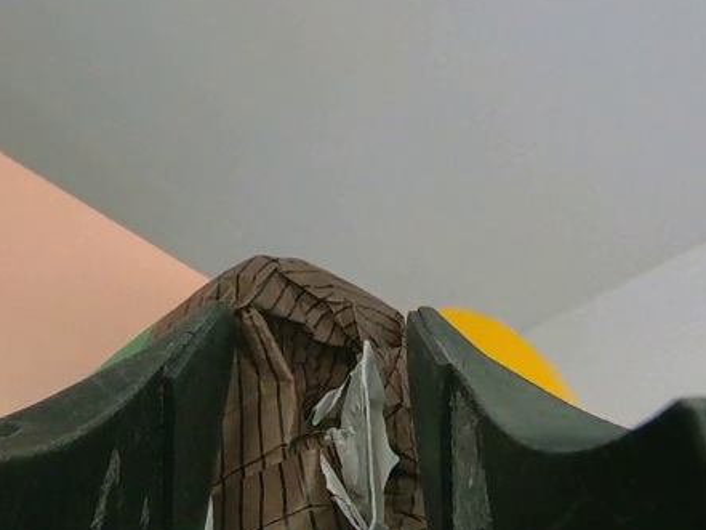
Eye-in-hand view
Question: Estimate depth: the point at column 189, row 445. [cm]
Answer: Approx. 9.4cm.

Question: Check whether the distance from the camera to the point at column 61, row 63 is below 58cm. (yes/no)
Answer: Yes.

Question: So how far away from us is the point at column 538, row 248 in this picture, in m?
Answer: Approx. 0.478m.

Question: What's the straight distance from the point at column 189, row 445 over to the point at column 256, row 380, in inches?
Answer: Approx. 1.4in.

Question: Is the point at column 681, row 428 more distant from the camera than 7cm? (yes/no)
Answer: No.

